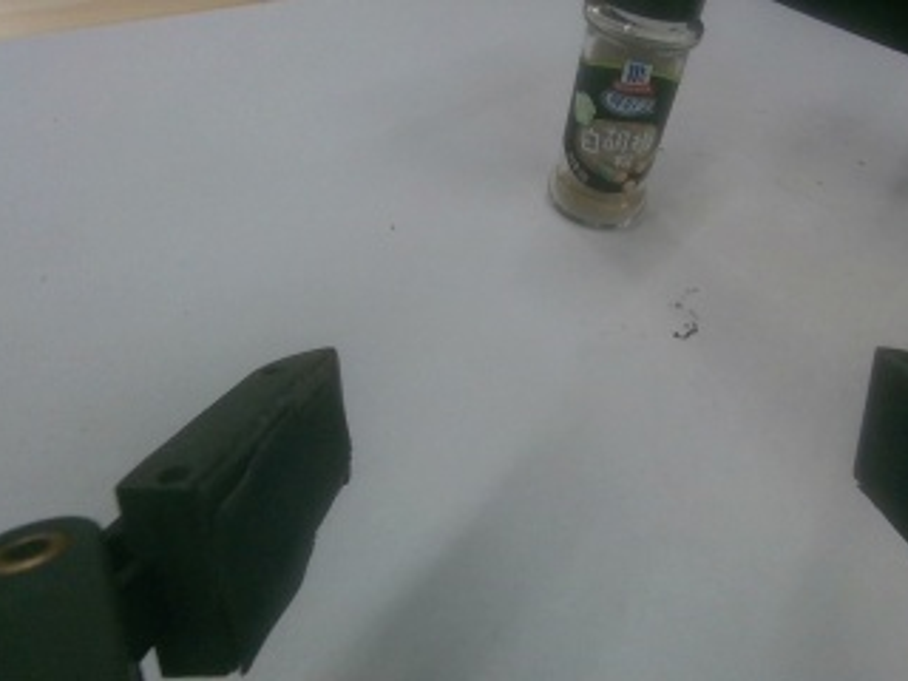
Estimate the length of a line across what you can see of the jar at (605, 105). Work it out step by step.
Actual size ≈ 3.6 cm
Edges: (571, 99), (668, 117)
Size in pixels = √((668 - 571)² + (117 - 99)²) = 99 px
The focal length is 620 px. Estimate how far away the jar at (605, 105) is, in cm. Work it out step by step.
Distance from the camera = focal length · actual size / size in pixels = 620 · 3.6 / 99 = 22.5 cm
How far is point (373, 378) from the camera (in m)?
0.18
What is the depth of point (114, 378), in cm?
16.6
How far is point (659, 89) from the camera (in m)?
0.21
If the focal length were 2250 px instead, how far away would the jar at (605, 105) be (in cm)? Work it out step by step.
Distance from the camera = focal length · actual size / size in pixels = 2250 · 3.6 / 99 = 81.8 cm
